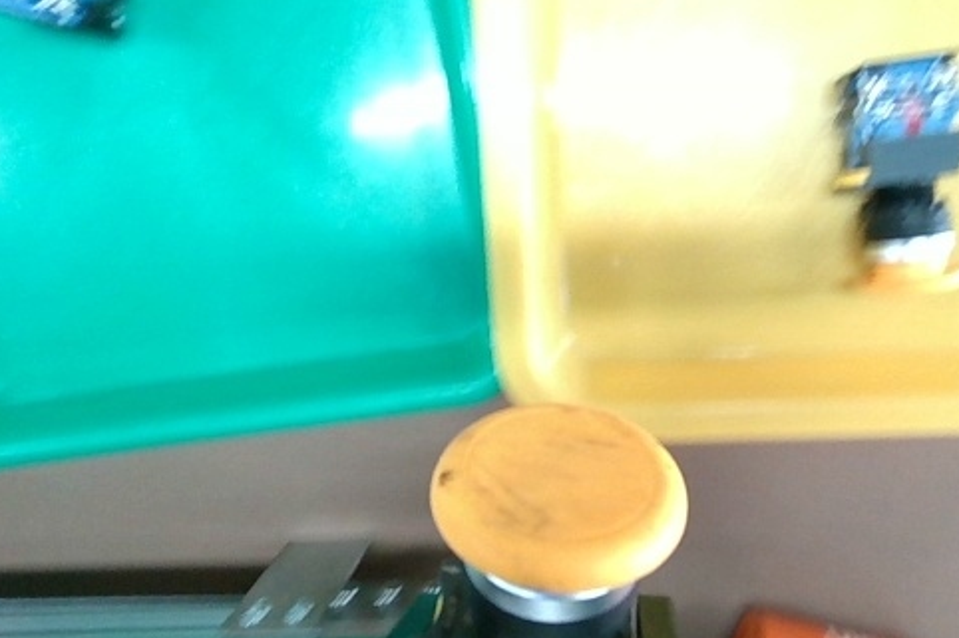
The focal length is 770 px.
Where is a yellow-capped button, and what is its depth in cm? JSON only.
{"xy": [558, 497], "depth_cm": 11.8}
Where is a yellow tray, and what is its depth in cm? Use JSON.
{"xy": [673, 24], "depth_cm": 27.1}
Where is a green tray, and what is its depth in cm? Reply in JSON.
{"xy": [217, 207], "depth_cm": 28.8}
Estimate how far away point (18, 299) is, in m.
0.297
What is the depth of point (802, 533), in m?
0.320
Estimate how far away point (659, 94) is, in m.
0.277
